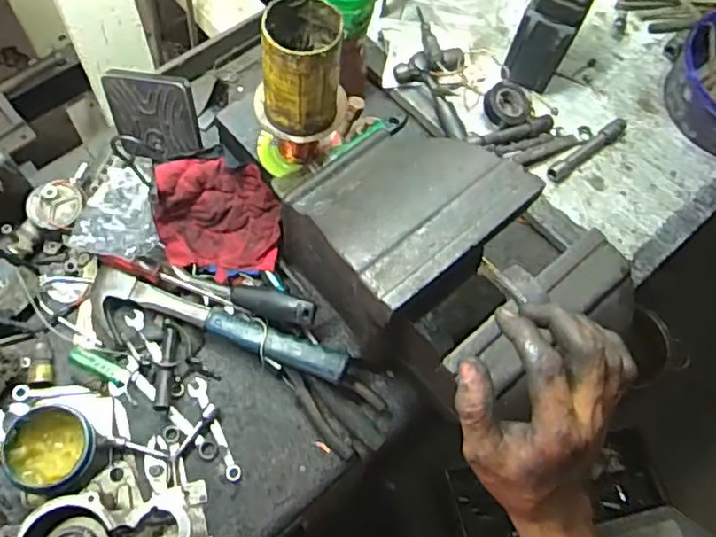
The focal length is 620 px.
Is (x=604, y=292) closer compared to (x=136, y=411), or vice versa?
(x=604, y=292)

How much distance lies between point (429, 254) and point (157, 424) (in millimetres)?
404

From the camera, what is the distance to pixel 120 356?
75.5cm

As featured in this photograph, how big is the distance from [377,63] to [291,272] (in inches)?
15.42

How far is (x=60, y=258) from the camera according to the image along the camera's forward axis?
794 millimetres

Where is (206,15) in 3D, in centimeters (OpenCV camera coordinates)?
(-27.7, -46.0, 111.0)

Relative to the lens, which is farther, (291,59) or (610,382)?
(291,59)

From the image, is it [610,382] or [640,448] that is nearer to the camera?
[610,382]

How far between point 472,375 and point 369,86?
669 millimetres

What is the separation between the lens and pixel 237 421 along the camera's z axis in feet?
2.428

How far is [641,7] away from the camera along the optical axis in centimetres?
102.0

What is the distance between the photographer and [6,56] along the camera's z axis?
1308mm

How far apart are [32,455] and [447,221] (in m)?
0.504

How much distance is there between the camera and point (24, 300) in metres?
0.741

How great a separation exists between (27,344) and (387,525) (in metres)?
1.139

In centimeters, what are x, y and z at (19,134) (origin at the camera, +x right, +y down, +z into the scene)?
(-58.7, -23.2, 104.0)

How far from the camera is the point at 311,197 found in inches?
25.83

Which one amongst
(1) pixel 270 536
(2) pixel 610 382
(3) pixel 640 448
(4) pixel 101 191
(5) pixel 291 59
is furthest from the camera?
(3) pixel 640 448

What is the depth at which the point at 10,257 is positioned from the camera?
771 mm

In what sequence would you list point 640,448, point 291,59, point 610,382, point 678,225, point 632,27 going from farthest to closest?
point 640,448 > point 632,27 > point 678,225 > point 291,59 > point 610,382

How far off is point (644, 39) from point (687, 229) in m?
0.346

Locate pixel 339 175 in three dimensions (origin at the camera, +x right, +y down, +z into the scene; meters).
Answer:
(-0.020, -0.100, 0.667)

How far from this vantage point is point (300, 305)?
0.709m
